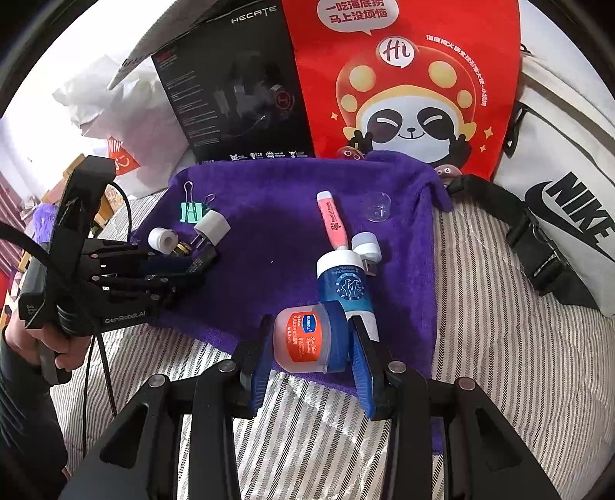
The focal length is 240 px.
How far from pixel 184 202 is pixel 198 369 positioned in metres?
0.208

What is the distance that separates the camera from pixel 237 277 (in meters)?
0.215

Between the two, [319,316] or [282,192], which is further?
[282,192]

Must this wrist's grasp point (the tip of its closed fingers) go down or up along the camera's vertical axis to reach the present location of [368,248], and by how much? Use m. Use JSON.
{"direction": "up", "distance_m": 0.047}

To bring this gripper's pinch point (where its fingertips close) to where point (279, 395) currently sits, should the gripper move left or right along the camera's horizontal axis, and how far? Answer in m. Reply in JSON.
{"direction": "left", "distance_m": 0.025}

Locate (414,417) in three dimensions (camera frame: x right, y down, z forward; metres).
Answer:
(0.029, 0.044, 0.052)

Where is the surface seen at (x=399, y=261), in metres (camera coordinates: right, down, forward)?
(0.075, 0.000, 0.194)

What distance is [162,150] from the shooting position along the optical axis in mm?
299

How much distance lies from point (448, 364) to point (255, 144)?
338 millimetres

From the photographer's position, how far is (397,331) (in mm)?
161

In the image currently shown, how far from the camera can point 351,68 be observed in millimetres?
170

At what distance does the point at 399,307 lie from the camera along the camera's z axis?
0.171 m

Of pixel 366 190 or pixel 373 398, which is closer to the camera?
pixel 373 398

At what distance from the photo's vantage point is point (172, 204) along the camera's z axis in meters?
0.282

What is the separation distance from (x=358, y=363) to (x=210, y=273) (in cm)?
18.5

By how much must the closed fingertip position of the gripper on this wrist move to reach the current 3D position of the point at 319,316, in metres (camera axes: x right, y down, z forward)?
(0.002, -0.011, -0.021)

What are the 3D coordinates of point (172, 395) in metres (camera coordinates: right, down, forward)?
(-0.048, 0.046, 0.061)

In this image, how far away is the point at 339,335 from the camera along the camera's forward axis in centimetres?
10.3

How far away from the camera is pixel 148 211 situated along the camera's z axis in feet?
1.099

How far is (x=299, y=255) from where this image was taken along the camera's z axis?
217mm

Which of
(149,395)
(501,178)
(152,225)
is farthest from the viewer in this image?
(152,225)

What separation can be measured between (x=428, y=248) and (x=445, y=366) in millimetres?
91

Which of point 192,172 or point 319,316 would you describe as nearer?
point 319,316

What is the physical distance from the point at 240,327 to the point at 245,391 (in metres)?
0.126

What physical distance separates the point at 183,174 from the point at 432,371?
1.252 ft

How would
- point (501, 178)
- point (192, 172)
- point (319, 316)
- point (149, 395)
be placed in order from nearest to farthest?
1. point (149, 395)
2. point (319, 316)
3. point (501, 178)
4. point (192, 172)

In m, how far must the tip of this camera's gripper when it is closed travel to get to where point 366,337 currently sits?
0.041
